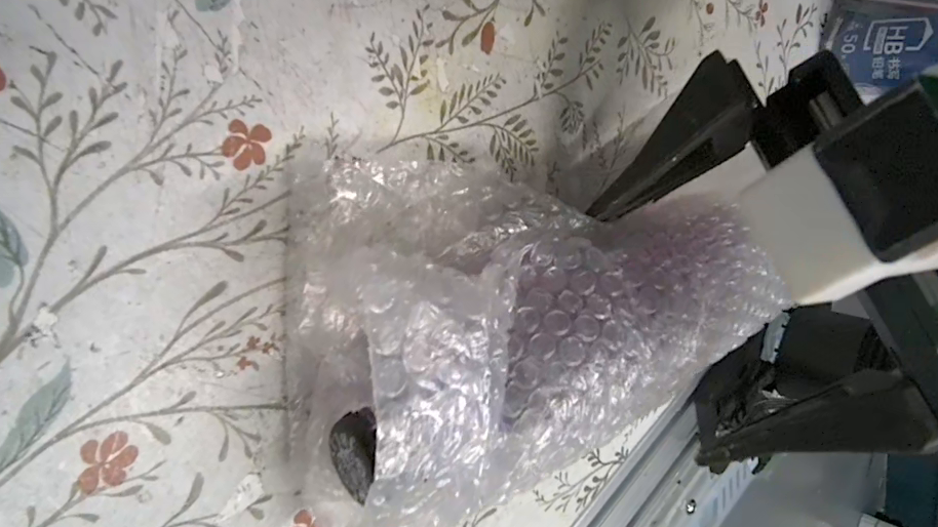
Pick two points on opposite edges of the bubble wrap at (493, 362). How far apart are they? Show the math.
Real size ≈ 14.6 cm
Endpoints: (287, 357), (703, 368)
Size in the image = √((703 - 287)² + (368 - 357)²) = 416 px
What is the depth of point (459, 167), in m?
0.247
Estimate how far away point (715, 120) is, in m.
0.224
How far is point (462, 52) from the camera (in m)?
0.245
